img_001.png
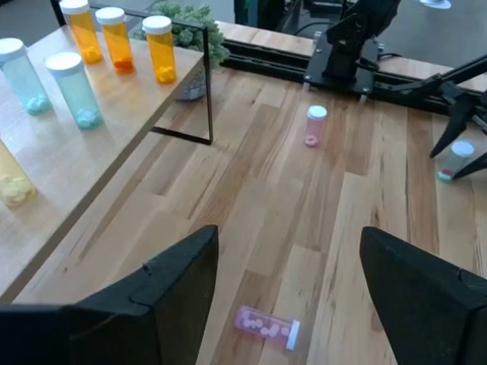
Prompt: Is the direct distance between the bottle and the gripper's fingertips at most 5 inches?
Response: No.

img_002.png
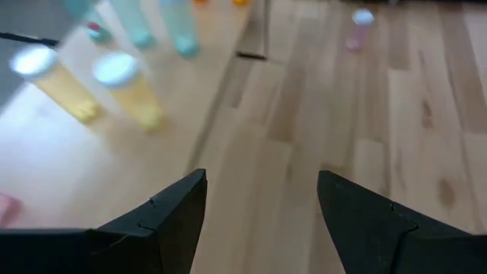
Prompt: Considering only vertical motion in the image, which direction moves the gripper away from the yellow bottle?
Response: Down.

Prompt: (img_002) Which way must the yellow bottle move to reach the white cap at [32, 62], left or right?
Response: Left.

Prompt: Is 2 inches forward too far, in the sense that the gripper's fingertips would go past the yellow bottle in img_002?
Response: No.

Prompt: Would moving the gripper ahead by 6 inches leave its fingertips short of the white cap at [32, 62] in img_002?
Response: No.

